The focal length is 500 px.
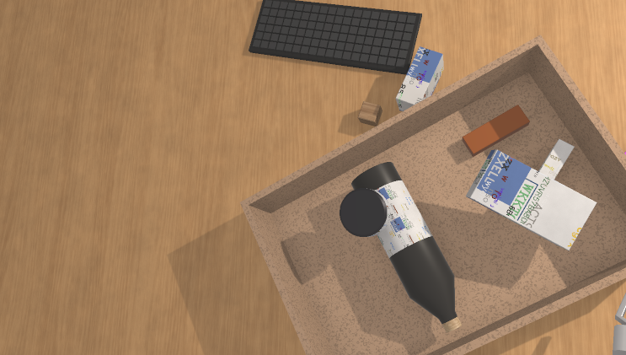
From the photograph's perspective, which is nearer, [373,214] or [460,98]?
[373,214]

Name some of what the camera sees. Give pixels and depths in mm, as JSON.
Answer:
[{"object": "block", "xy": [370, 114], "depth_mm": 988}, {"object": "box", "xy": [531, 199], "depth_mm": 804}]

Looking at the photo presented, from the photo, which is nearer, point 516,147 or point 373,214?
point 373,214

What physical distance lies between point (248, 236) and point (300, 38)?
1.431 ft

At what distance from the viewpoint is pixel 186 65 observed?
1171mm

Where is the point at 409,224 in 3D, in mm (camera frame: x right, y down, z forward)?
(168, 82, 872)

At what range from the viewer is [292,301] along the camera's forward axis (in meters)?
0.880

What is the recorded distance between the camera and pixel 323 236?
99.7 cm

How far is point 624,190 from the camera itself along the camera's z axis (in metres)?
0.808

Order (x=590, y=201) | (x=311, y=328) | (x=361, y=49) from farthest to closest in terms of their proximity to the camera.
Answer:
(x=361, y=49) > (x=311, y=328) > (x=590, y=201)

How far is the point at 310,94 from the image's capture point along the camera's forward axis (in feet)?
3.513

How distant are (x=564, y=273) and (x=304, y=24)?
71.0 centimetres

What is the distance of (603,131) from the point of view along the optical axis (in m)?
0.786

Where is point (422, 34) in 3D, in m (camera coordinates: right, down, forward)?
(0.224, -0.293, 1.029)

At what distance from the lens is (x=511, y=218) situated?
0.807 m

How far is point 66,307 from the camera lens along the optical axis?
112.9 centimetres

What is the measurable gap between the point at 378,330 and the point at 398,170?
0.305m

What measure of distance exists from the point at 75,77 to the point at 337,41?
66.7 cm
